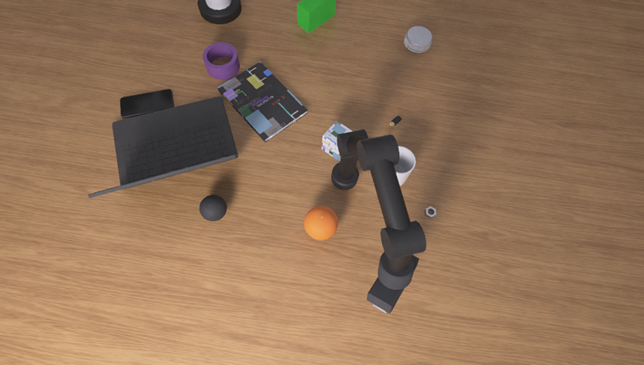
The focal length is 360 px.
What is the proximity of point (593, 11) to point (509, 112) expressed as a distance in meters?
0.580

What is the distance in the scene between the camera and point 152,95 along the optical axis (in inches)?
40.22

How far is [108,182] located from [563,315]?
116.1 cm

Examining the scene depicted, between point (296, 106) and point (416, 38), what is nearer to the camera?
point (296, 106)

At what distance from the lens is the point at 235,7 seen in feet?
3.719

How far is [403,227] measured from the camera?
1.918ft

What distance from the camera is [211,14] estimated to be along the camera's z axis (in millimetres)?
1119

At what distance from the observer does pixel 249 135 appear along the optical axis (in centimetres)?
99.3

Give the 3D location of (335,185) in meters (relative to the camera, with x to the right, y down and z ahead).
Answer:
(0.035, 0.007, 0.933)

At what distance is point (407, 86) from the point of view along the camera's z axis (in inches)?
42.70

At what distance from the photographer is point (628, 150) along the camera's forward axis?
3.375ft

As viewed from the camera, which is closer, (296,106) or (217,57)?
(296,106)

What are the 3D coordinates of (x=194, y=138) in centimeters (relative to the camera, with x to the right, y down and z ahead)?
(-34.4, -12.0, 96.9)

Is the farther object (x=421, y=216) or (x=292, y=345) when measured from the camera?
(x=421, y=216)

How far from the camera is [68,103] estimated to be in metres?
1.008

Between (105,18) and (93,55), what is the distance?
152mm

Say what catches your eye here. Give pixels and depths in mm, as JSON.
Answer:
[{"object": "block", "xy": [314, 13], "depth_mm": 1100}, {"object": "book", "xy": [263, 101], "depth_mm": 1023}, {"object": "laptop", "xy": [172, 142], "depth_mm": 960}, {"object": "can", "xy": [418, 39], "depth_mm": 1115}]

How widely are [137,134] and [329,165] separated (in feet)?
1.727
